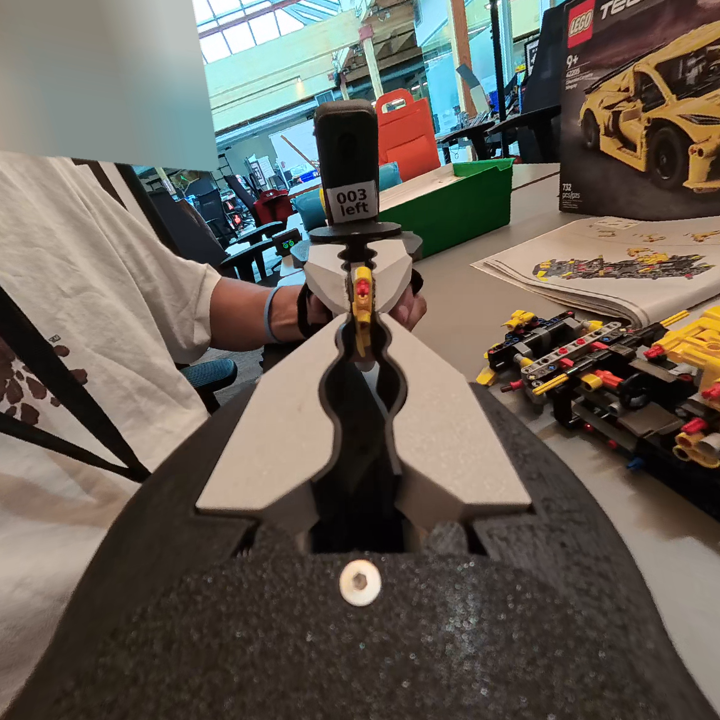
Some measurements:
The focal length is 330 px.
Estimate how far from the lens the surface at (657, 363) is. Its depth is about 228 millimetres.
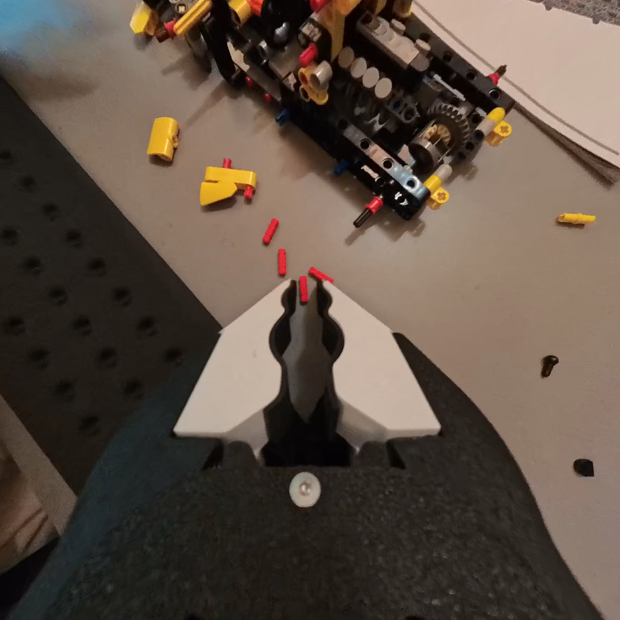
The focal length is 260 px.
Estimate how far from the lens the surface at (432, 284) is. Its depth is about 154 millimetres.
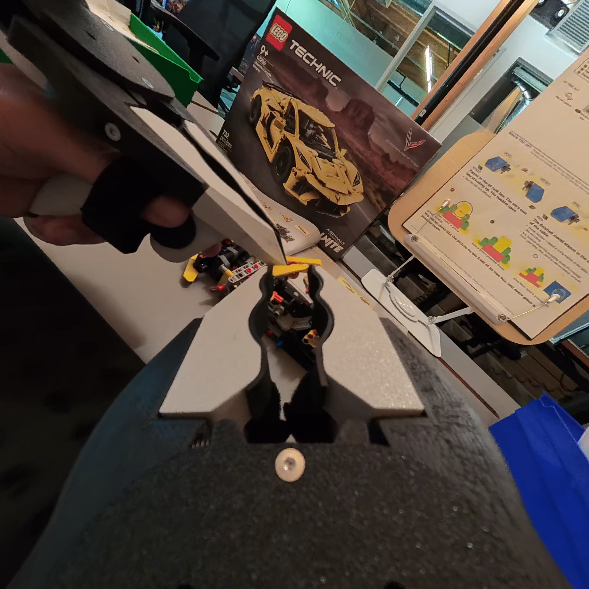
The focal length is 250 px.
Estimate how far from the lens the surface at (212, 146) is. Its depth is about 155 millimetres.
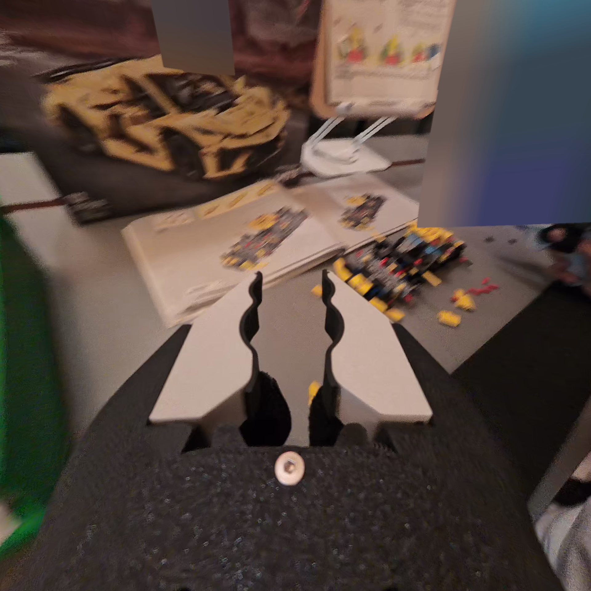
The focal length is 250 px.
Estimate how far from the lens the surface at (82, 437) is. Its depth is about 205 millimetres.
